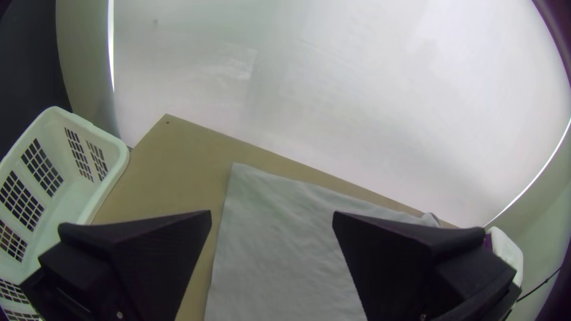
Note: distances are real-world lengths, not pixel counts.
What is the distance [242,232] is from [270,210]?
0.07 metres

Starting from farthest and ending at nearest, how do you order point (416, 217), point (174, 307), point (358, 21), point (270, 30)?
point (416, 217) > point (270, 30) > point (358, 21) > point (174, 307)

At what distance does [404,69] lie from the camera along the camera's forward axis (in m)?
0.34

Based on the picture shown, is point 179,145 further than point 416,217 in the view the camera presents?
No

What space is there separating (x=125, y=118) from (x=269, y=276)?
77.6 cm

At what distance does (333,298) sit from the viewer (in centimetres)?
27.0

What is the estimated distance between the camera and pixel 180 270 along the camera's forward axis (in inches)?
2.87

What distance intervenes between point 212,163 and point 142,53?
0.42 meters

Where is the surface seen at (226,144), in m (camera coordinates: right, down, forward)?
(-0.092, -0.042, 0.419)

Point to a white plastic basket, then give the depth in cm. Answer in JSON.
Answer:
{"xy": [120, 156], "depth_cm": 30.7}

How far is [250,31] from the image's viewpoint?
1.214 ft

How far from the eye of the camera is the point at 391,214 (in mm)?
426

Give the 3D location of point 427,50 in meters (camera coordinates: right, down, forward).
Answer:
(0.333, -0.244, 0.290)

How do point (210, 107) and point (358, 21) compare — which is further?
point (210, 107)

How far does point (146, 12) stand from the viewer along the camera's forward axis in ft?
1.16

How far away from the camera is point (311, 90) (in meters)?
0.44

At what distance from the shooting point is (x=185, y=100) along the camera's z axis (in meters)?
0.53

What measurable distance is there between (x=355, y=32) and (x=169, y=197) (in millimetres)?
462
